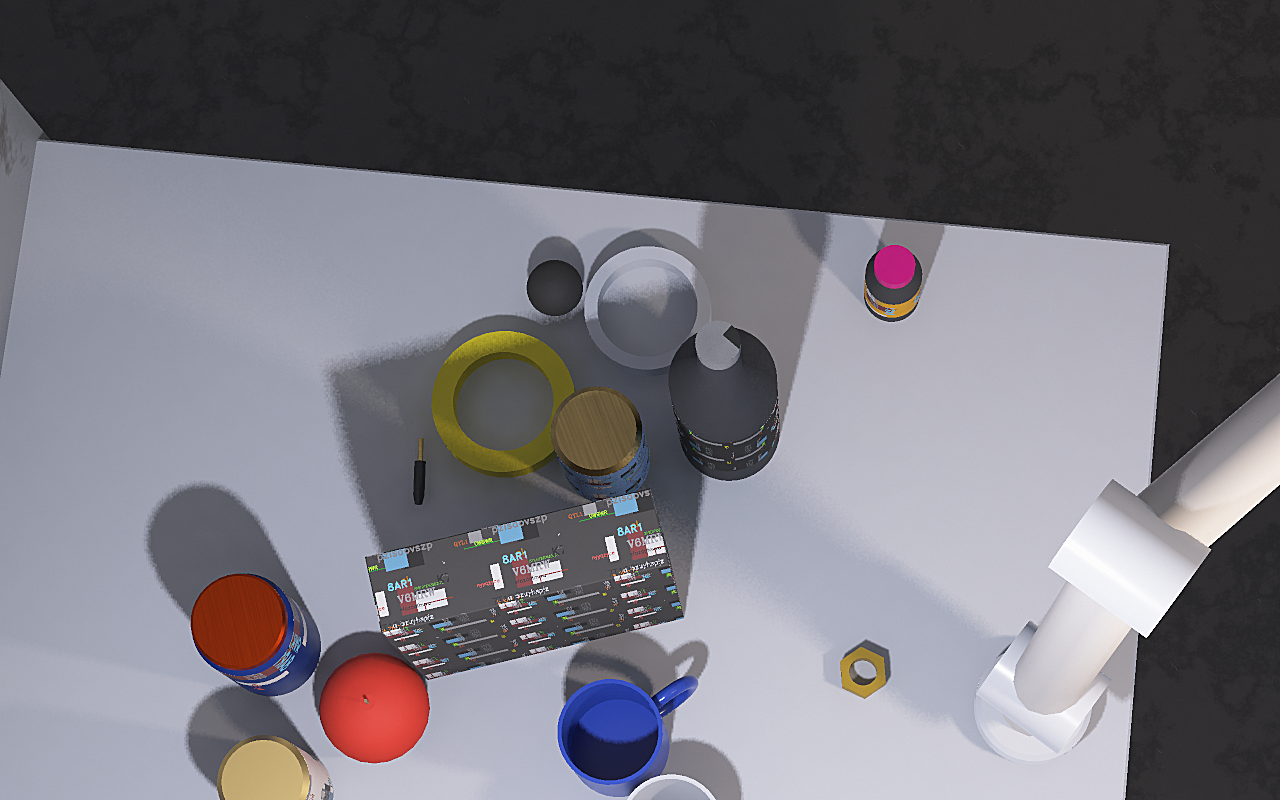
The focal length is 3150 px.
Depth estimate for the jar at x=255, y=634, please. 221 cm.
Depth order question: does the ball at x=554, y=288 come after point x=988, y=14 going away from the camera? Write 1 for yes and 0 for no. 0
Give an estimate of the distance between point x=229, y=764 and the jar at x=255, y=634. 10 cm.
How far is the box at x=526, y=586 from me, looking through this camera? 210 cm.
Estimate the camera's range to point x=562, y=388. 237 cm.
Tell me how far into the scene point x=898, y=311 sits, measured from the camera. 236 cm.
